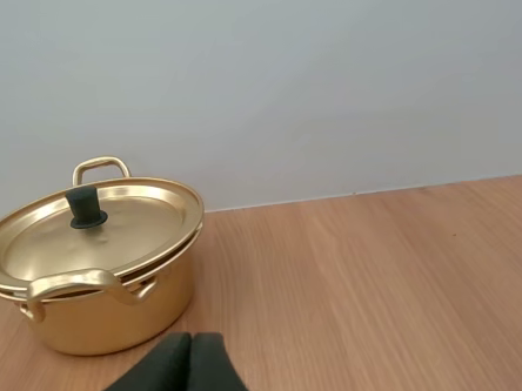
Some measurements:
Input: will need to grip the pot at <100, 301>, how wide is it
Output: 0.154m
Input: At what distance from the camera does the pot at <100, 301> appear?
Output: I'd say 0.289m.
